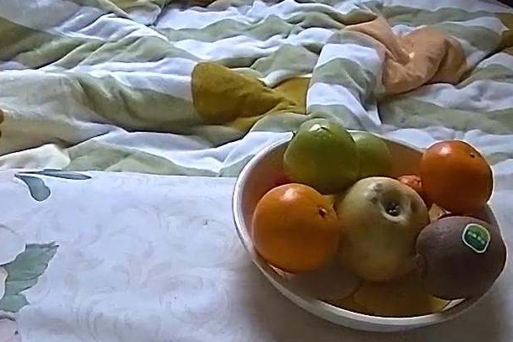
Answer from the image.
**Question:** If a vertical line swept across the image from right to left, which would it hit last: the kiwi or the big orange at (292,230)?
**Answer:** the big orange

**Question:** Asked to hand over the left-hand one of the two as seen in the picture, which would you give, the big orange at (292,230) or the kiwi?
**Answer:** the big orange

